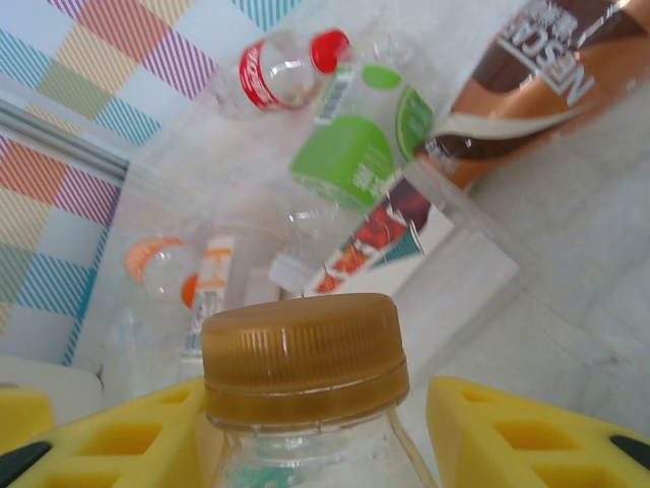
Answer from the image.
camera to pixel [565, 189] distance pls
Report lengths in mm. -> 184 mm
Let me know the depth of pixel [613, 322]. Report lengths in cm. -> 15.4 cm
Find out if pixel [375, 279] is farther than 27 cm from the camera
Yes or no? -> No
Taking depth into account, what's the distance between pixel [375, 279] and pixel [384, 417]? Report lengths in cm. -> 8.9 cm
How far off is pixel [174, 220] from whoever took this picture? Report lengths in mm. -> 482 mm
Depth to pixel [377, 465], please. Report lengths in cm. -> 6.6 cm
